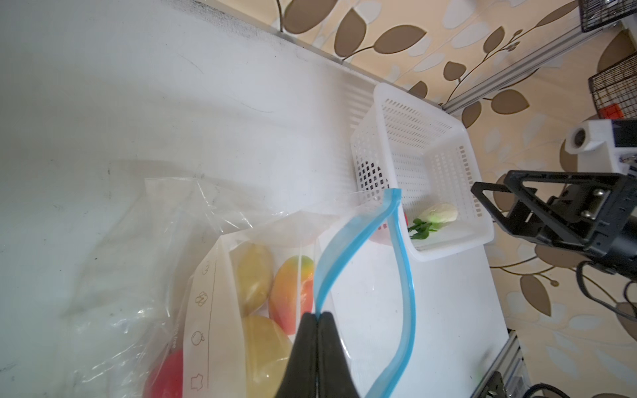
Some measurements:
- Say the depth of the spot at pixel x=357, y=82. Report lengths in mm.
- 500 mm
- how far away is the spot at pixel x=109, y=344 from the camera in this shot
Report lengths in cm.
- 18.9 cm
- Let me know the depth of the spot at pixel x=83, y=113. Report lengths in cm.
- 21.4 cm
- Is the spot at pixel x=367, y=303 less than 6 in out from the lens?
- no
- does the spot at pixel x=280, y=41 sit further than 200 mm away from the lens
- yes
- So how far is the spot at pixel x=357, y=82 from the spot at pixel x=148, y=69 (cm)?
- 38.8 cm
